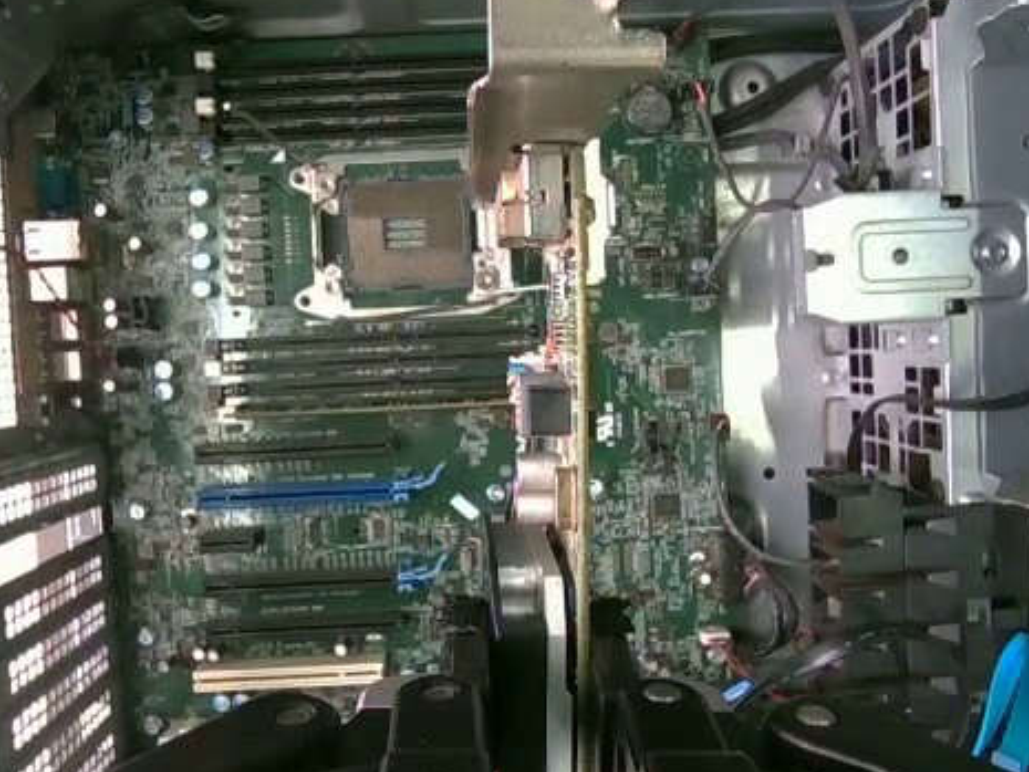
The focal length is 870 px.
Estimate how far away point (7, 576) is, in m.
0.311
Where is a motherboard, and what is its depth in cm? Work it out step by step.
Pixel: (335, 357)
Edges: (90, 401), (718, 346)
Span in the image = √((718 - 90)² + (401 - 346)²) = 630 px
True span ≈ 28.9 cm
Distance = focal length × true span / span in the image = 870 × 28.9 / 630 = 39.9 cm
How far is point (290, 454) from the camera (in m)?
0.397
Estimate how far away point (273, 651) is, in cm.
40.1
